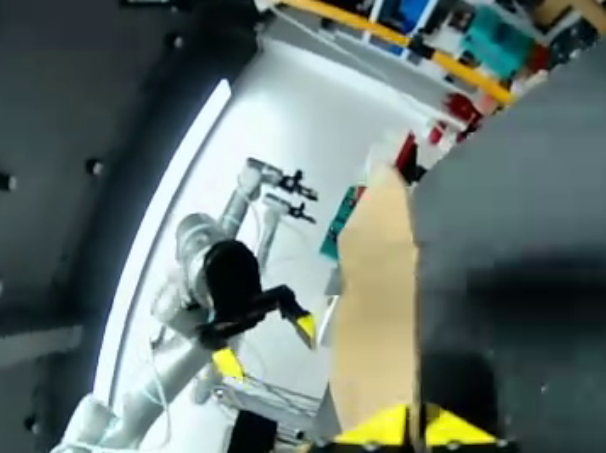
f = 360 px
lens-to-spot at pixel (219, 29) distance:
334 centimeters
the spot at pixel (189, 197) z distance from camera:
341 centimeters
the spot at pixel (219, 29) to the spot at pixel (428, 99) straight line:
233 centimeters
Distance (the spot at pixel (530, 265), the spot at pixel (309, 280)):
278 centimeters
camera-to-spot at pixel (549, 370) distance:
14 centimeters
3D distance between the spot at pixel (189, 197) and the spot at pixel (567, 33):
348 centimeters
measured depth of the spot at pixel (567, 33):
167 centimeters
